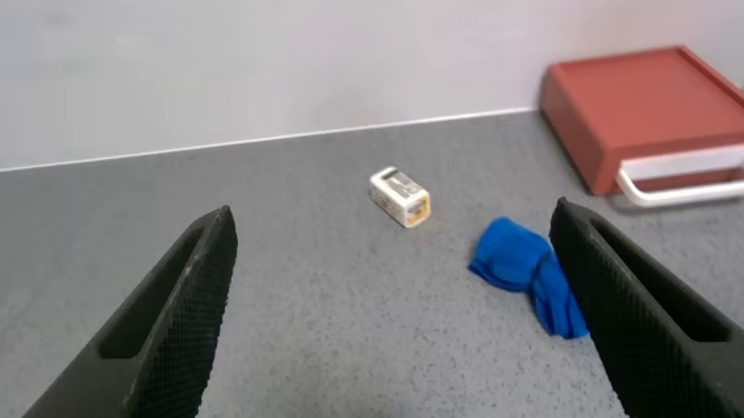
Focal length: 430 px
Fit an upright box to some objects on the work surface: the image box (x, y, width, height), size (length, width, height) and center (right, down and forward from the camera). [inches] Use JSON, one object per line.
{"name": "small white box", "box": [369, 167, 62, 62], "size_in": [3.1, 1.8, 1.7], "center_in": [1.4, -0.5, 22.4]}

